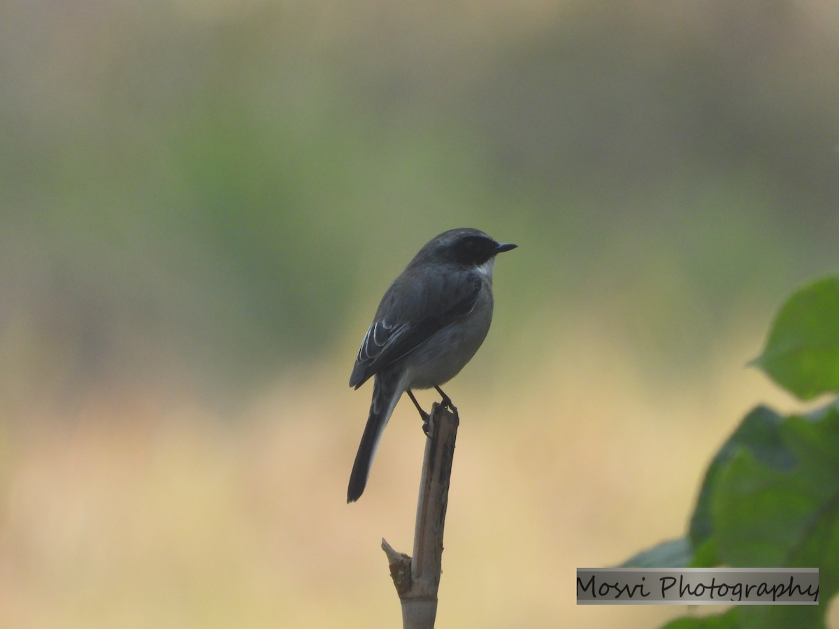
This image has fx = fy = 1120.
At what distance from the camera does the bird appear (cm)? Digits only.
47.4
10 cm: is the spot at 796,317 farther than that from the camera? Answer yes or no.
yes
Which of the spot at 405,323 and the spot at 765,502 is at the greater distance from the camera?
spot at 405,323
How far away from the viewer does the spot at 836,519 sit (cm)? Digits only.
23.0
